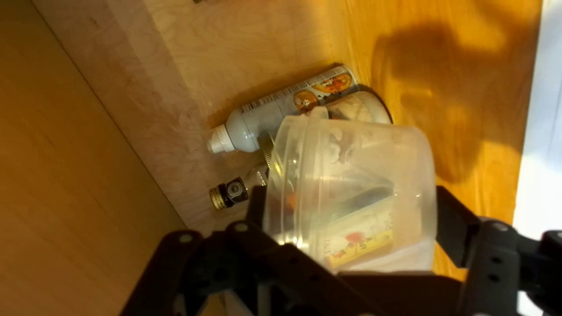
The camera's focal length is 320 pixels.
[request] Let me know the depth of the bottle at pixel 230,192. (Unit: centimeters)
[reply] ~40.0 centimeters
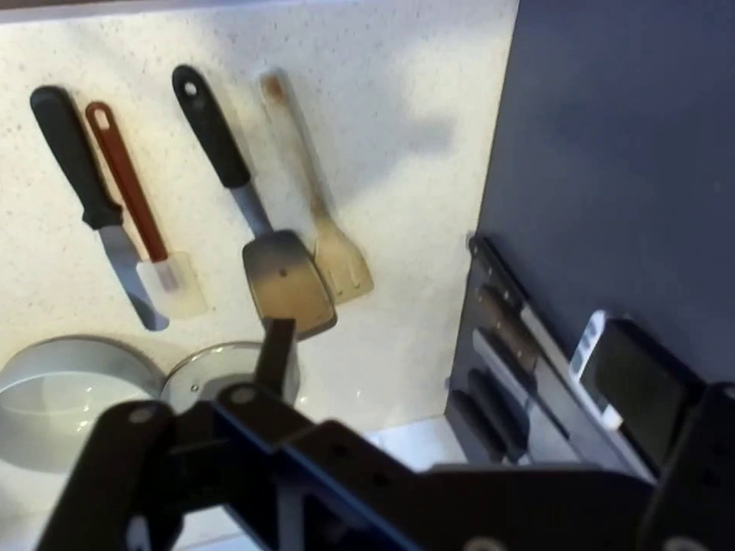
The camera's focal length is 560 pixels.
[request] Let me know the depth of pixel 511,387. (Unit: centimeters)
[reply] ~61.3 centimeters
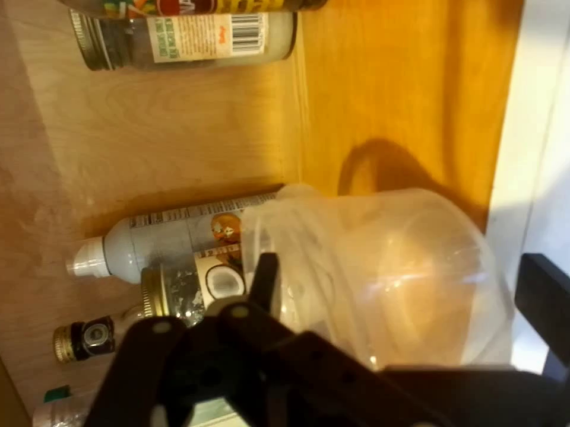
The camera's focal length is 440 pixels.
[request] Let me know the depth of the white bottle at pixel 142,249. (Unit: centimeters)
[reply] ~35.1 centimeters
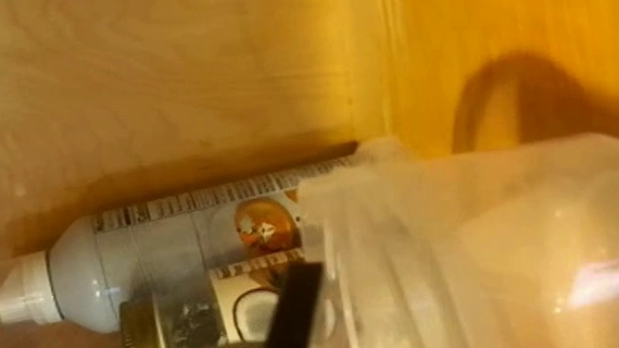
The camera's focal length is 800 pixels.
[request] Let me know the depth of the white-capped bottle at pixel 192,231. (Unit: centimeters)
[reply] ~37.4 centimeters
